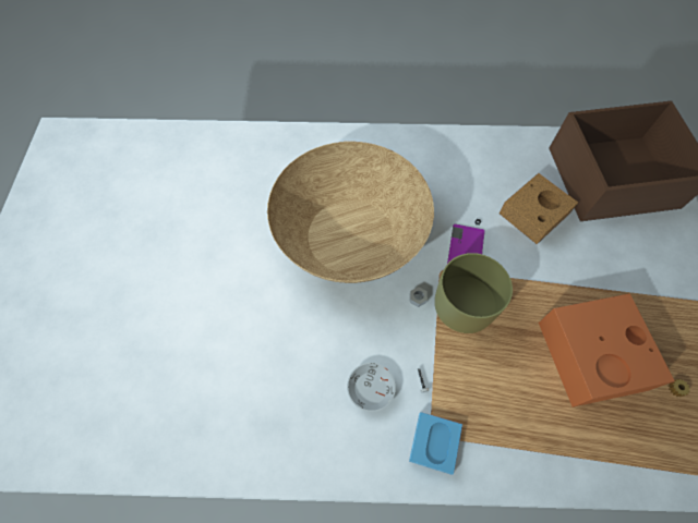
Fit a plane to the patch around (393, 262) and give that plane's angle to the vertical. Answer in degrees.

33°

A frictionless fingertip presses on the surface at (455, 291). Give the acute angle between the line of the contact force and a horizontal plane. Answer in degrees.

90°

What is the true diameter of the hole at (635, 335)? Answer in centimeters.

3 centimetres

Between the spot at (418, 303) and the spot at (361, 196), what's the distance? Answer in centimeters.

21 centimetres

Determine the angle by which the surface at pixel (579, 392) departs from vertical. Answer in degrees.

0°

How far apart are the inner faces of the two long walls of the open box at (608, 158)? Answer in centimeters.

15 centimetres

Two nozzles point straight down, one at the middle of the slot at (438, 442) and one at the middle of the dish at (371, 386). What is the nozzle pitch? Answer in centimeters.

12 centimetres

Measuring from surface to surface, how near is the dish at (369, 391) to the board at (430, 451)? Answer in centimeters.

4 centimetres

